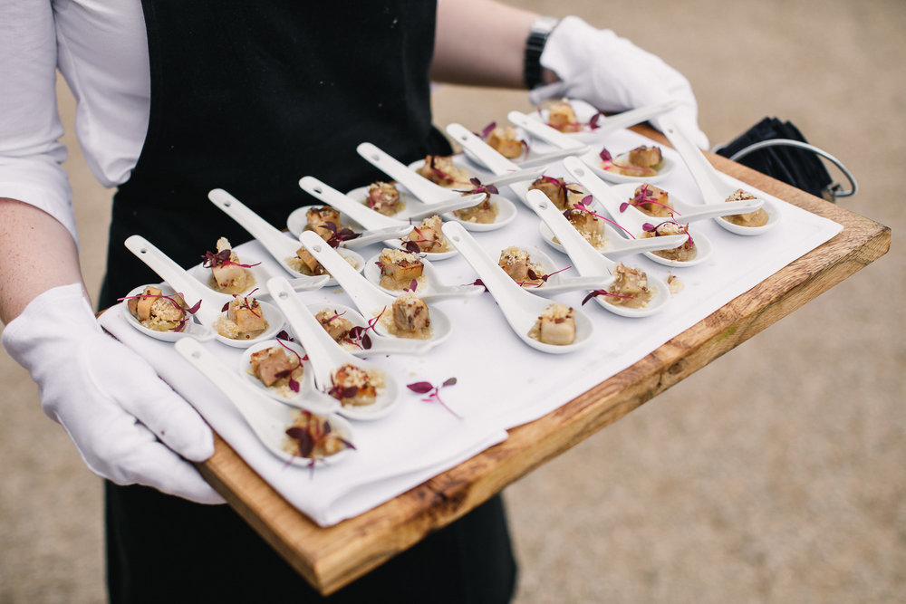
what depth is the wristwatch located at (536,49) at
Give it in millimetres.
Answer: 942
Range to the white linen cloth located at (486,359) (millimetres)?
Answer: 654
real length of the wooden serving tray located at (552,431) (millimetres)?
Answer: 397
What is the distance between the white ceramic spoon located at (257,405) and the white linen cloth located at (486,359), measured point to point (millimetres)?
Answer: 142
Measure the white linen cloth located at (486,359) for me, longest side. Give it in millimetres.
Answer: 390
